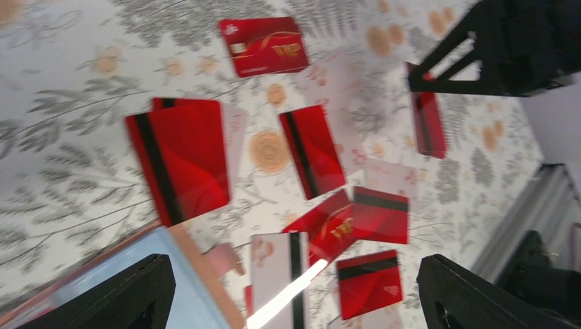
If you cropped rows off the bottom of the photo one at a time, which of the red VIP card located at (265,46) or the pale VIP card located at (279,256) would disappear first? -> the pale VIP card
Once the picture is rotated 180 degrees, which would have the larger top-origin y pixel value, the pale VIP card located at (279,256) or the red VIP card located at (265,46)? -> the red VIP card
